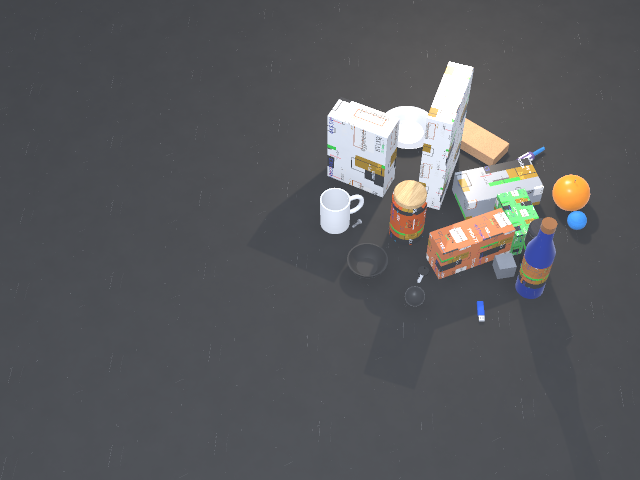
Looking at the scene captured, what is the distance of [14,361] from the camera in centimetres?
197.1

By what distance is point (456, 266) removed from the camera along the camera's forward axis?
2.068 meters

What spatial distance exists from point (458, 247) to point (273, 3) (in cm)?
98.0

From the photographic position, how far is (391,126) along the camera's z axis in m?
2.067

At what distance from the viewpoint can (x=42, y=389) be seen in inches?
76.11

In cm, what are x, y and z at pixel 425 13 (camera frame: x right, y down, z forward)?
(28.4, -61.0, 258.2)

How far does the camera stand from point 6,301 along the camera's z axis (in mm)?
2056

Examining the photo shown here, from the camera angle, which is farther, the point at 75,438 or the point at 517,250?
the point at 517,250

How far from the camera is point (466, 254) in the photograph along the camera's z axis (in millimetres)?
2044

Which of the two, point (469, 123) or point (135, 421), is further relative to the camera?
point (469, 123)

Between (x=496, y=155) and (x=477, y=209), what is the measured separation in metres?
0.172

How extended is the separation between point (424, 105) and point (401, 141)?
0.138 metres

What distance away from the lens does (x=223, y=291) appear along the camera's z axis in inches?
81.40

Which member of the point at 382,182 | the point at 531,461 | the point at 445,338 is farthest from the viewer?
the point at 382,182

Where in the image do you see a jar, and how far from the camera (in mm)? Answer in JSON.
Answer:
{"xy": [408, 212], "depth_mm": 2032}

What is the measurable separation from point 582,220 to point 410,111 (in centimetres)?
50.5

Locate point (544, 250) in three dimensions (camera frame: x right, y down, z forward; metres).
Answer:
(0.450, 0.021, 1.923)

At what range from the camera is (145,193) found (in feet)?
7.304
